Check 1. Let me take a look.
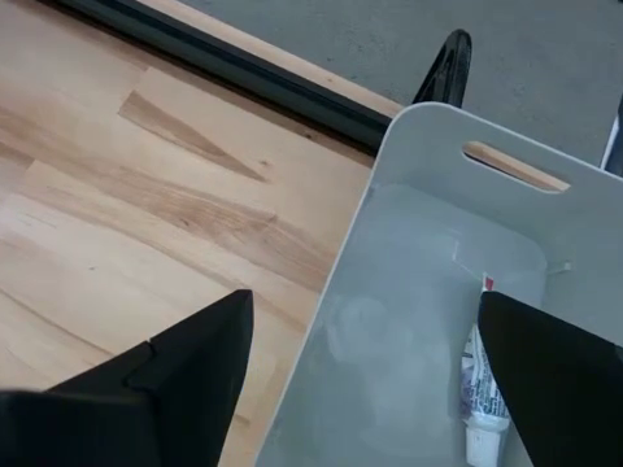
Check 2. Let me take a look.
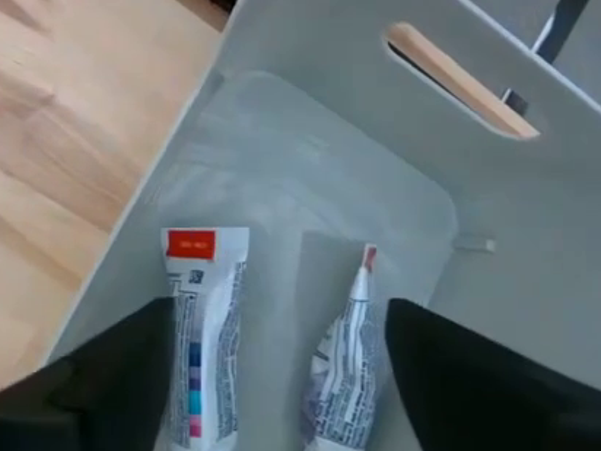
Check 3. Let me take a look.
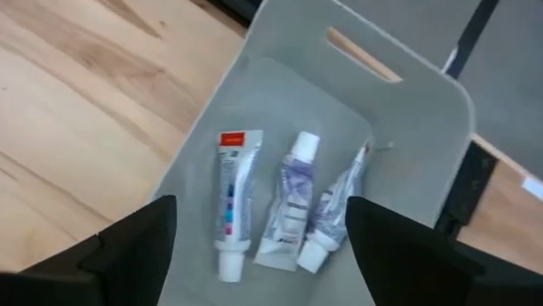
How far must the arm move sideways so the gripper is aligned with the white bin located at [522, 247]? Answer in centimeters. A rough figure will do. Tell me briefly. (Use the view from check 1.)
11 cm right, approximately.
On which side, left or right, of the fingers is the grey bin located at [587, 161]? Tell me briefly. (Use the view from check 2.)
Right, that's it.
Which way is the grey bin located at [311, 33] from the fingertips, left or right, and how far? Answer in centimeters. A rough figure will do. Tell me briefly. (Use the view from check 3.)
It comes to 4 cm right.
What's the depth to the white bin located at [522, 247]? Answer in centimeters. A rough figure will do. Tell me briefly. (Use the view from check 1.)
It's 27 cm away.
